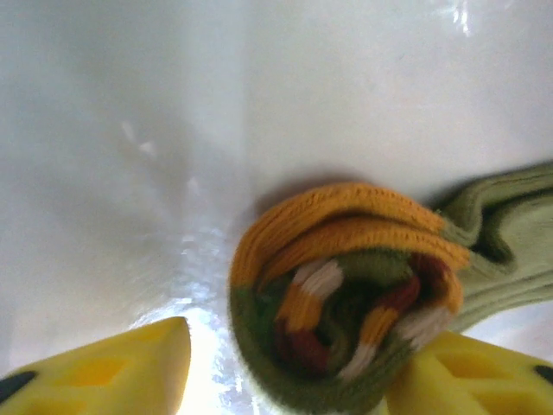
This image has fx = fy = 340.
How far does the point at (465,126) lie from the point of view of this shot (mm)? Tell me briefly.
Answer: The point at (465,126) sits 75 mm from the camera.
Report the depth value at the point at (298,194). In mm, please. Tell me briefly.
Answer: Looking through the camera, the point at (298,194) is about 77 mm away.
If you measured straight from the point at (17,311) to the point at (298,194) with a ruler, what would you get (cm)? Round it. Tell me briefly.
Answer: The estimated distance from the point at (298,194) to the point at (17,311) is 8 cm.
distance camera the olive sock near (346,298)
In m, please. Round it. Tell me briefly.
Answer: The distance between the lens and the olive sock near (346,298) is 0.08 m.
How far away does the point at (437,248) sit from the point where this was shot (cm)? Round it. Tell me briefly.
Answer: From the lens, the point at (437,248) is about 8 cm away.
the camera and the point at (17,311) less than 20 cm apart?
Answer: yes
